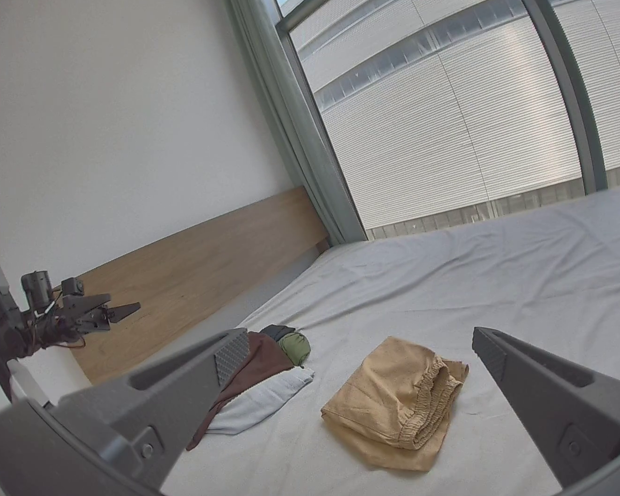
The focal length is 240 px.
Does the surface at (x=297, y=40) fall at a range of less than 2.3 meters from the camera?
Yes
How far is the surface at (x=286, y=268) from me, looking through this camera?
1.45 meters
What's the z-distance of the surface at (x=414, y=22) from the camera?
0.86 meters
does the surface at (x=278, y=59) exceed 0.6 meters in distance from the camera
Yes
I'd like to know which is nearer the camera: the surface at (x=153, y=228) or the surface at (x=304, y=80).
The surface at (x=153, y=228)
